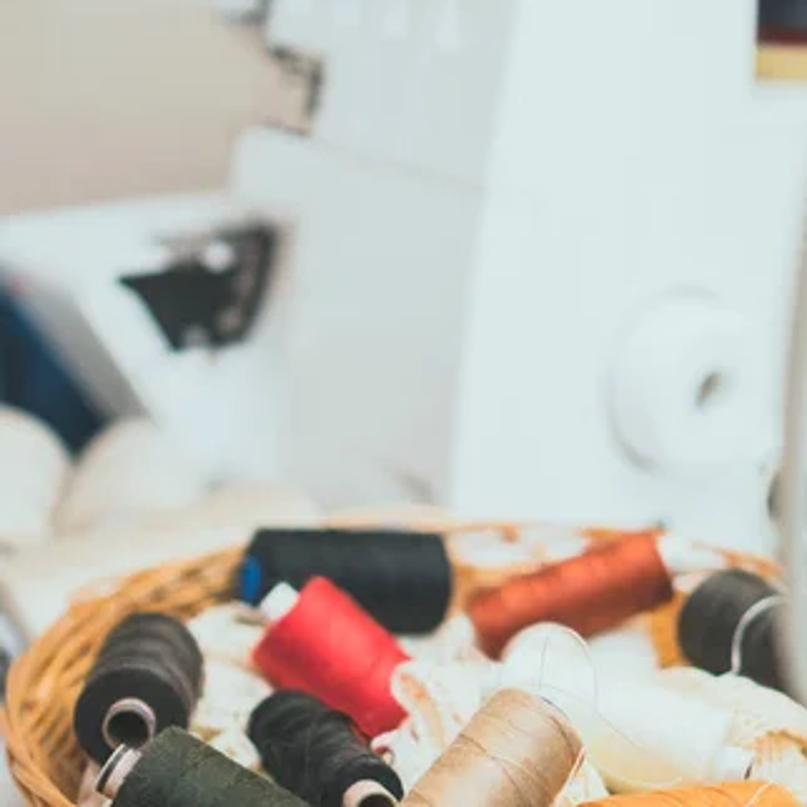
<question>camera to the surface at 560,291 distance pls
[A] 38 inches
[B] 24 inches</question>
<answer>A</answer>
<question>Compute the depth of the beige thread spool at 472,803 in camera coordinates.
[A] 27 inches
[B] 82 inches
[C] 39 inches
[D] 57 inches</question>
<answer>A</answer>
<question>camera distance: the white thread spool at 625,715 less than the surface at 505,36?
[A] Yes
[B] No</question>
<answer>A</answer>
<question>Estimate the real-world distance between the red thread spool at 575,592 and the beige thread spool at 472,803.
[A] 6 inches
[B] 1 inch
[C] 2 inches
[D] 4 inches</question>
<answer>A</answer>
